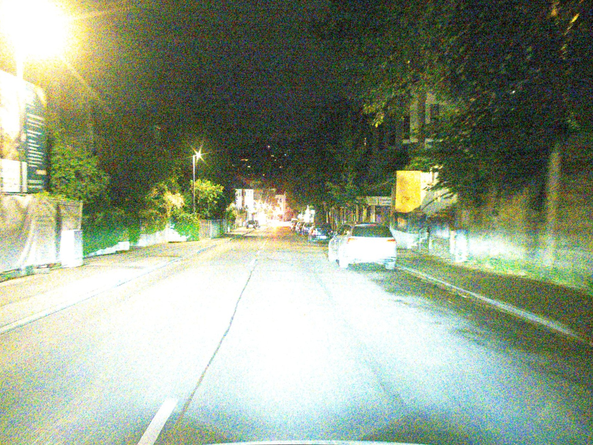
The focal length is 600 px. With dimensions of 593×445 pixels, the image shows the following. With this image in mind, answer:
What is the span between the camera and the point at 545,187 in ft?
46.8

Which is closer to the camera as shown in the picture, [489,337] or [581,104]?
[489,337]

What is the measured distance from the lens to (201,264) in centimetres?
2076

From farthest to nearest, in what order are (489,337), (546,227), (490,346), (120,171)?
1. (120,171)
2. (546,227)
3. (489,337)
4. (490,346)

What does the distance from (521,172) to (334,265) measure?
24.0 ft

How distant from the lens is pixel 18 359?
6.78m

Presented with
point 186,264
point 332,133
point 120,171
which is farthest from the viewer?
point 332,133

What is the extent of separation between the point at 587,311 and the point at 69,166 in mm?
16663

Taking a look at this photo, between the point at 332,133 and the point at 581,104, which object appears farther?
the point at 332,133

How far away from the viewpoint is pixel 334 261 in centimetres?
2210

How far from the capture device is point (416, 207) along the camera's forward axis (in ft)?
105

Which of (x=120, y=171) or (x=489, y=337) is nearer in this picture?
(x=489, y=337)

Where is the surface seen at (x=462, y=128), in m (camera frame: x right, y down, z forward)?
(4.98, -2.70, 18.00)

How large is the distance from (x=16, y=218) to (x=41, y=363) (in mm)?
8865

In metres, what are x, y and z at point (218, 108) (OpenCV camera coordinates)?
(-6.69, -9.38, 51.39)

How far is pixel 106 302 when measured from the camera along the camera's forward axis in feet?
37.7

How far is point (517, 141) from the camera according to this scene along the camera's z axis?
48.8 ft

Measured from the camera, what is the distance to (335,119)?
174 feet

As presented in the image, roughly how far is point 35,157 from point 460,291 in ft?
39.9

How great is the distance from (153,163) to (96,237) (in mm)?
13955

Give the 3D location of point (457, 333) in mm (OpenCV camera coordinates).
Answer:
(2234, 1474, 8334)

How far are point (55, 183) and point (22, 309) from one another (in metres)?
10.4

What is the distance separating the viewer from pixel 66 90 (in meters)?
36.2
